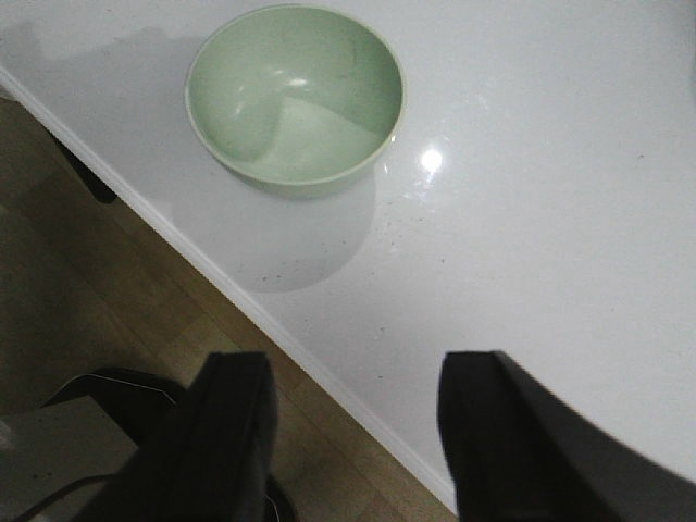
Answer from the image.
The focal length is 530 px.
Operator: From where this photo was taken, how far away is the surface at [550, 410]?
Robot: About 85 millimetres.
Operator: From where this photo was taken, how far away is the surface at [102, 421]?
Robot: About 846 millimetres.
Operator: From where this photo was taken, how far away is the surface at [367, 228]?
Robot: About 359 millimetres.
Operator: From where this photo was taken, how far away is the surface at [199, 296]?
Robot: About 1149 millimetres.
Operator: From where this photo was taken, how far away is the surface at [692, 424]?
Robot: About 322 millimetres.
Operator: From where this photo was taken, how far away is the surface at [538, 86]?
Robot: About 412 millimetres.
